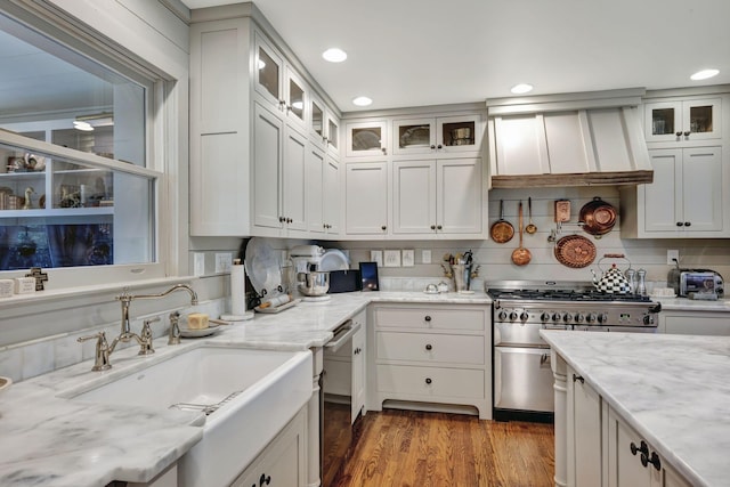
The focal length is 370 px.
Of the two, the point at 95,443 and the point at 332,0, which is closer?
the point at 95,443

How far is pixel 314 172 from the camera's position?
275cm

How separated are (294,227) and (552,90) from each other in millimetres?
2254

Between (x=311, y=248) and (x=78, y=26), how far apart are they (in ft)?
6.01

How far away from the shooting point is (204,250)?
2.00 m

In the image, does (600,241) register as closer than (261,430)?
No

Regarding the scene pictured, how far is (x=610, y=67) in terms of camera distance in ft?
8.25

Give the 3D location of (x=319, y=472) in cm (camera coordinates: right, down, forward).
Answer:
(-21, 109, 178)

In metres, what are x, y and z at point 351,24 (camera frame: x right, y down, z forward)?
(-0.07, -1.18, 2.02)

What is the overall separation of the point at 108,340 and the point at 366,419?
1.99m

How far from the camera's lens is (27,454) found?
0.71 meters

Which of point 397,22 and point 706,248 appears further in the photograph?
point 706,248

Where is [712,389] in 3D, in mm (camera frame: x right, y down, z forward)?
(996, 419, 1071)

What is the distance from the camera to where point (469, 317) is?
2887mm

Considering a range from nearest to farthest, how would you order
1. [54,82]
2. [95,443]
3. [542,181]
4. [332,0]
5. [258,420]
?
[95,443] < [258,420] < [54,82] < [332,0] < [542,181]

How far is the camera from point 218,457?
0.90 m

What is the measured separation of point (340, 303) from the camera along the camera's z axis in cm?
271

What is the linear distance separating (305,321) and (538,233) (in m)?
2.33

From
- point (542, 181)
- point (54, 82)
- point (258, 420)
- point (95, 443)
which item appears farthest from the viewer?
point (542, 181)

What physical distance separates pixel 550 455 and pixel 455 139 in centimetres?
244

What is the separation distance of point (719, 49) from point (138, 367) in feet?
11.5

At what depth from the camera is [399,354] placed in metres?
2.98

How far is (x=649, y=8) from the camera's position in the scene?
6.17 feet
